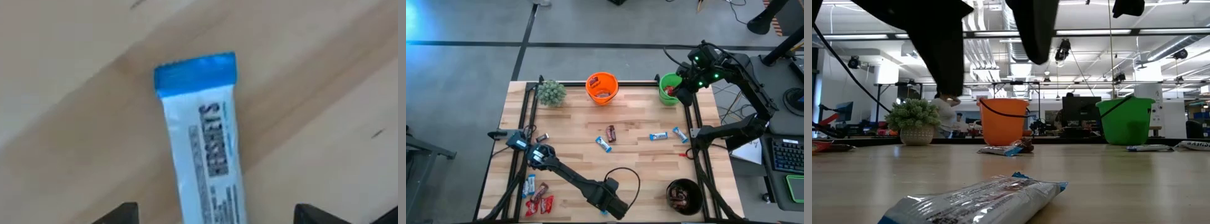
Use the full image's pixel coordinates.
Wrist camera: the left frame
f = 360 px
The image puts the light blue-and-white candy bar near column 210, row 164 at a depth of 15.2 centimetres.
